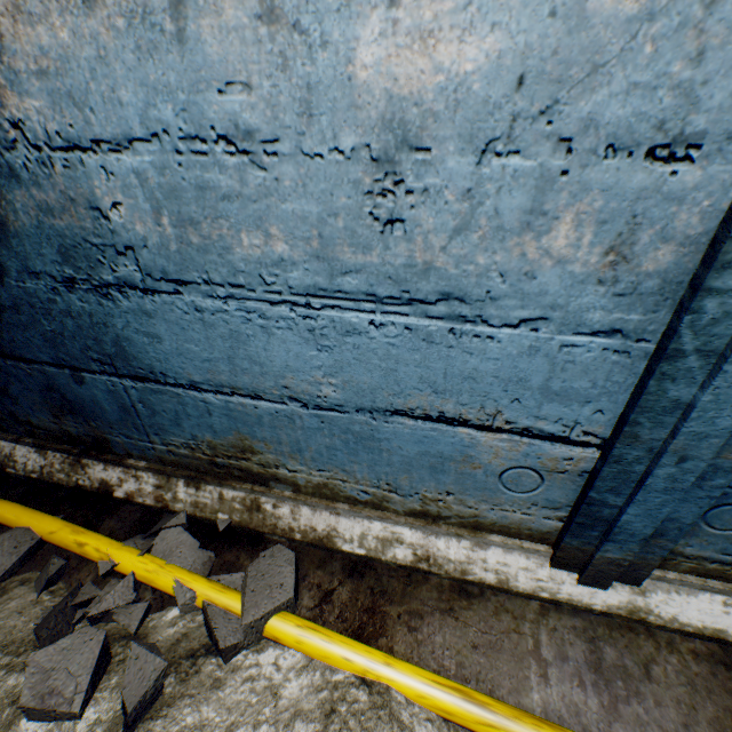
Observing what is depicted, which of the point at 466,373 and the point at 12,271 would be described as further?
the point at 12,271

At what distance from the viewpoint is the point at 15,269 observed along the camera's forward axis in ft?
3.42

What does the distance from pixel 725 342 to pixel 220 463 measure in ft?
4.72

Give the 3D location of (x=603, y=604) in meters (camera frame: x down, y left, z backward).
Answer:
(0.75, -0.74, -1.14)

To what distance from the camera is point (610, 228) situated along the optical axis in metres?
0.65

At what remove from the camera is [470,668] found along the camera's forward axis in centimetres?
106

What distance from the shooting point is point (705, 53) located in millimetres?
503

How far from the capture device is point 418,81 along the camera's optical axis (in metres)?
0.59

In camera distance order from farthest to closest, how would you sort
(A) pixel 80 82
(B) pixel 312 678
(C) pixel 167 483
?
(C) pixel 167 483 → (B) pixel 312 678 → (A) pixel 80 82

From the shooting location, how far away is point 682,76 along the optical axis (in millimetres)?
521

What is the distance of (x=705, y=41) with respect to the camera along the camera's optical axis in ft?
1.63

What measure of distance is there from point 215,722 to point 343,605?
0.43 m

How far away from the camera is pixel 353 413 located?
1049 millimetres

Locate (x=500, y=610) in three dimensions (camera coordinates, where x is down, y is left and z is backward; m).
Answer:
(0.79, -0.43, -1.18)

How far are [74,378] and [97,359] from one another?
0.58 ft

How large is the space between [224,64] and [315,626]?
54.8 inches

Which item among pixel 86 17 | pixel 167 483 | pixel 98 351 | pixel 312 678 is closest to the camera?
pixel 86 17

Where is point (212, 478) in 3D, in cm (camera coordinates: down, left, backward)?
(43, 59, -140)

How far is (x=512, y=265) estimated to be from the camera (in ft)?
2.36

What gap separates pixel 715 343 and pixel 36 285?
65.2 inches

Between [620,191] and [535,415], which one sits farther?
[535,415]

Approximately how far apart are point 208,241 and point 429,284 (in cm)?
52

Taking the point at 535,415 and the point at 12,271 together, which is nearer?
the point at 535,415
